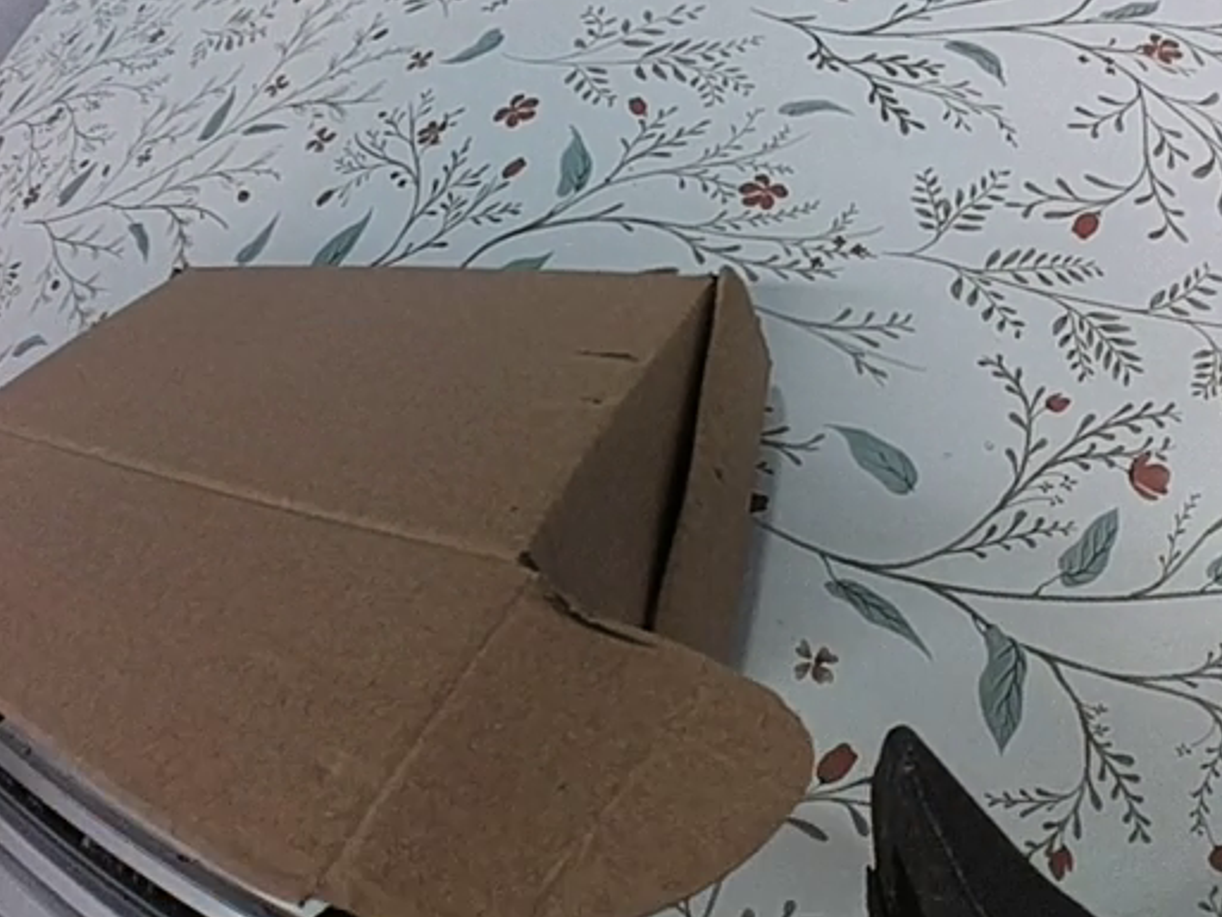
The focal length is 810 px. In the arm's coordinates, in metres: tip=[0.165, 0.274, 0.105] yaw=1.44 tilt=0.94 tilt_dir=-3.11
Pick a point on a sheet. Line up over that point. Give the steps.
Sheet: pixel (1039, 89)
Spot straight below the gripper: (776, 759)
Error right in the picture ≈ 0.105 m
Error up in the picture ≈ 0.198 m
Picture right, in the arm's axes = (cos(yaw), sin(yaw)) = (cos(1.44), sin(1.44)) = (0.130, 0.991)
Picture up, in the arm's axes = (-sin(yaw), cos(yaw)) = (-0.991, 0.130)
Move = error right * picture right + error up * picture up = 0.105 * (0.130, 0.991) + 0.198 * (-0.991, 0.130) = (-0.183, 0.130) m
Target = tip + move = (0.165, 0.274) + (-0.183, 0.130) = (-0.018, 0.404) m
Distance to move = sqrt((-0.183)^2 + 0.130^2) = 0.224 m
Lined up before the move (within 0.02 m)? 0.224 >= 0.02, so no
